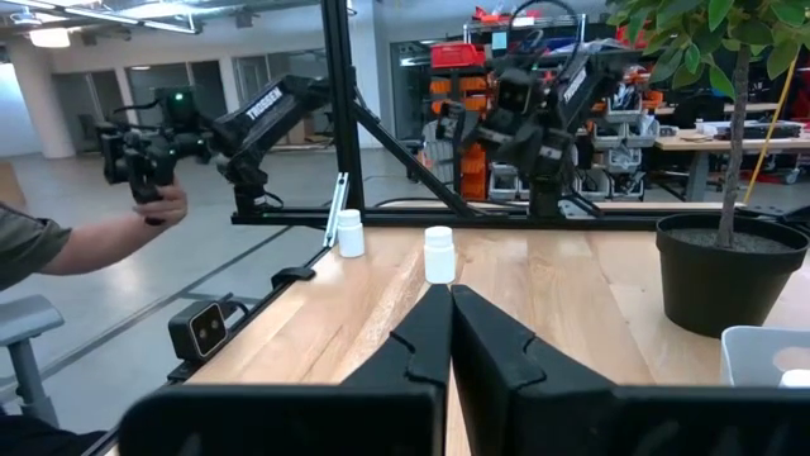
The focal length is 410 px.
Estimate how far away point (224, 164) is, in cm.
77.6
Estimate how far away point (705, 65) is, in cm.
33.5
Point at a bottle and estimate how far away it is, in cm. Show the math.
Position in the image: (349, 227)
Edges: (347, 209), (352, 257)
Size in pixels = √((352 - 347)² + (257 - 209)²) = 48 px
Actual size ≈ 7.5 cm
Depth = focal length · actual size / size in pixels = 410 · 7.5 / 48 = 64.1 cm
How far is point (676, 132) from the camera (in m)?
2.082
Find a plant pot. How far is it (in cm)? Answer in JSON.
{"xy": [724, 284], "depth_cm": 36.3}
